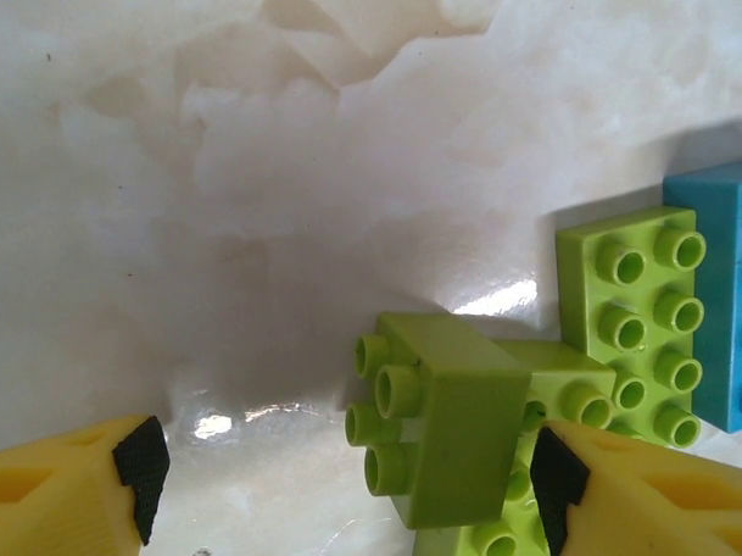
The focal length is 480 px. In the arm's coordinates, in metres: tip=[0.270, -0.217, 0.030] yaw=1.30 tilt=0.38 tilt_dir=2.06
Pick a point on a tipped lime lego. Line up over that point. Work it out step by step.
Tipped lime lego: at (450, 416)
Where the gripper would land: (334, 416)
Gap right in the image ≈ 0.015 m
Gap up in the image ≈ 0.010 m
Image right, in the arm's axes = (cos(yaw), sin(yaw)) = (cos(1.30), sin(1.30)) = (0.267, 0.964)
Image up, in the arm's axes = (-sin(yaw), cos(yaw)) = (-0.964, 0.267)
Move = gap right × image right + gap up × image up = 0.015 × (0.267, 0.964) + 0.010 × (-0.964, 0.267) = (-0.006, 0.017) m
Target = tip + move = (0.270, -0.217) + (-0.006, 0.017) = (0.264, -0.200) m
Distance to move = √((-0.006)² + 0.017²) = 0.018 m
Lined up already (within 0.02 m)? 0.018 < 0.02, so yes
